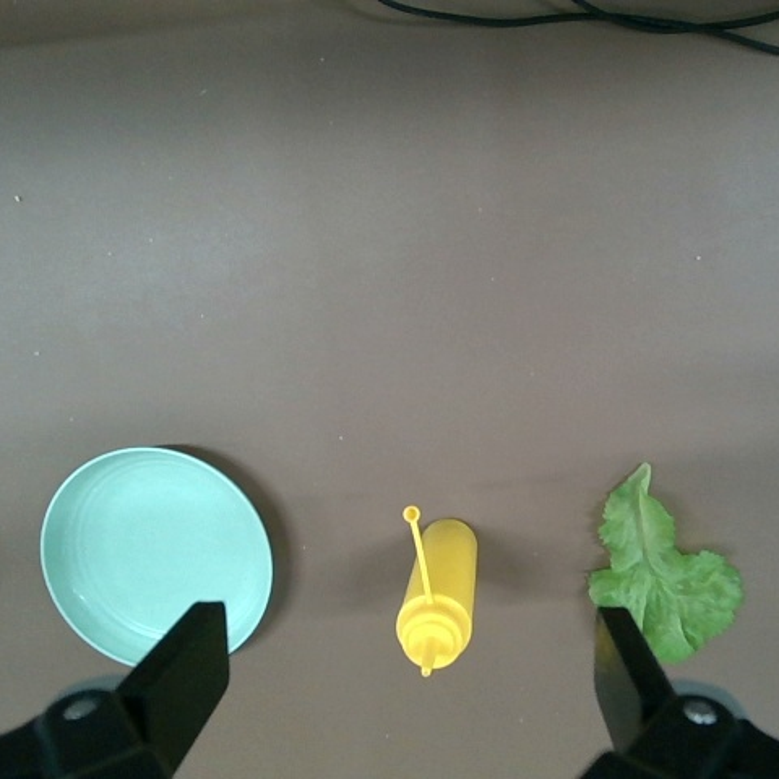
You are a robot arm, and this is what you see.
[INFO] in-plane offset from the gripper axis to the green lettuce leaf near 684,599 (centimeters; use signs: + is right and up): [20.0, -15.1]
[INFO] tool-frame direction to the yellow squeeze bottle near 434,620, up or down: down
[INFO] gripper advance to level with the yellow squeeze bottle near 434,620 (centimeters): 20.8
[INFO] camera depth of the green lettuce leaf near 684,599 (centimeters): 51.5
